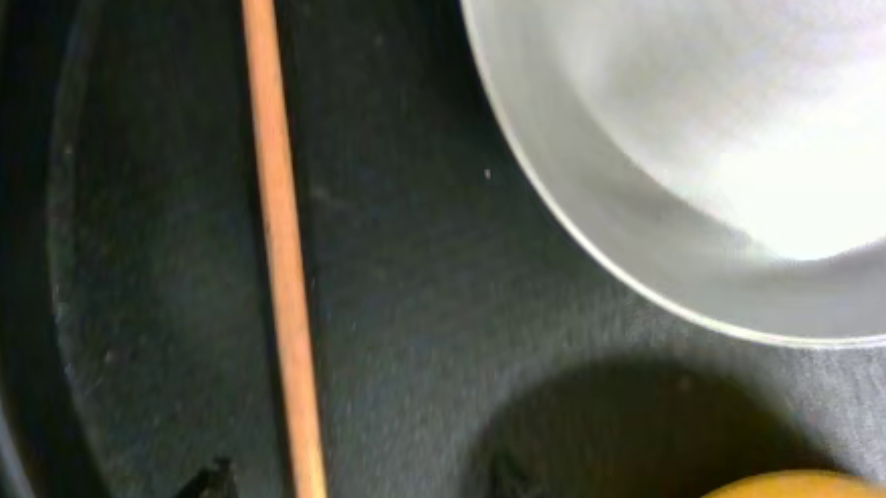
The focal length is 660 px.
For the chopstick at 281,259, what's the left/right correction for the gripper? [inches] Format: JSON Use signs: + is right.
Answer:
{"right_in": -0.7}
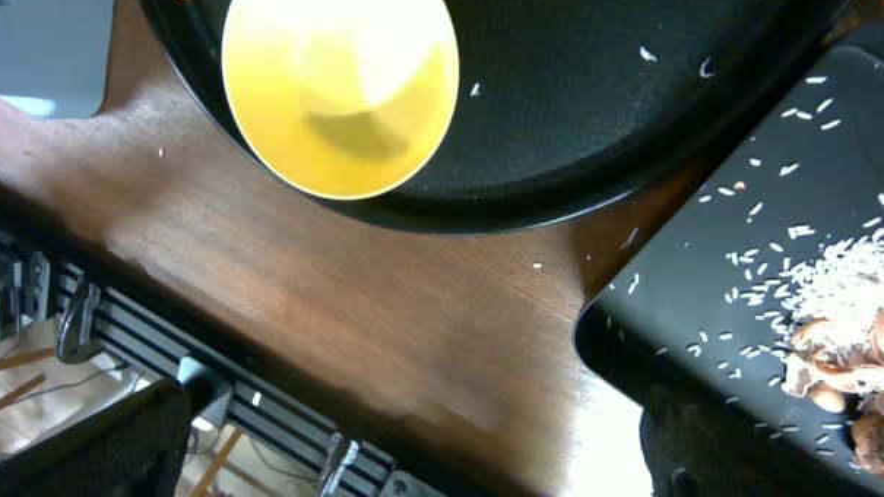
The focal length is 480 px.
For the black tray at 680,335, what's the left/right correction for the gripper? [inches] Format: JSON Count right as positive.
Answer:
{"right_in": 5.7}
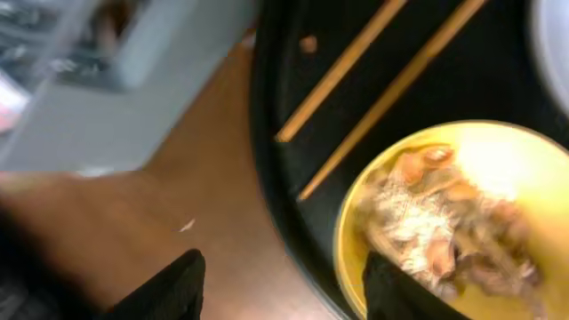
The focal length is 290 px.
For the chopsticks at 343,66, what's the left/right correction for the gripper? [inches] Format: JSON Count right as positive.
Answer:
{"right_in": 1.5}
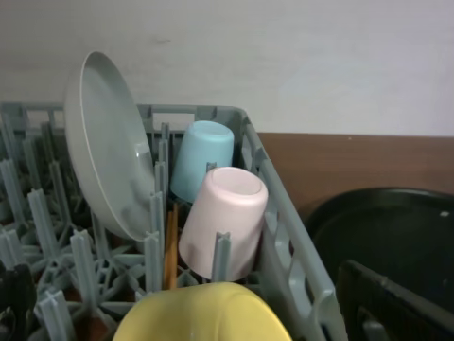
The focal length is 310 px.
For the plate at 107,142, what's the left/right correction for the gripper? [inches] Format: JSON Use signs: + is right.
Answer:
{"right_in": -3.4}
